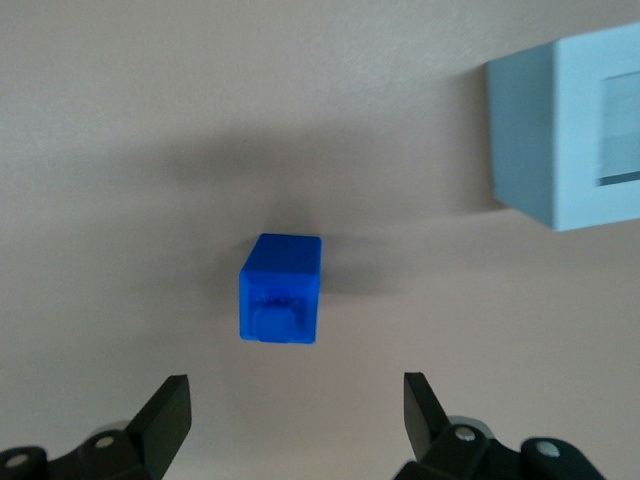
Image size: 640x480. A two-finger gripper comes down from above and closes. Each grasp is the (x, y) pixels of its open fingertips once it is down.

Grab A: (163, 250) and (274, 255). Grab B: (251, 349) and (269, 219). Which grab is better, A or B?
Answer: B

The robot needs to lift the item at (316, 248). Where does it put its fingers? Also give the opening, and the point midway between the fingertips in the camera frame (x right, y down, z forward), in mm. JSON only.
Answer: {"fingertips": [[228, 286], [336, 294]], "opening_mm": 67, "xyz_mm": [-26, 31, 238]}

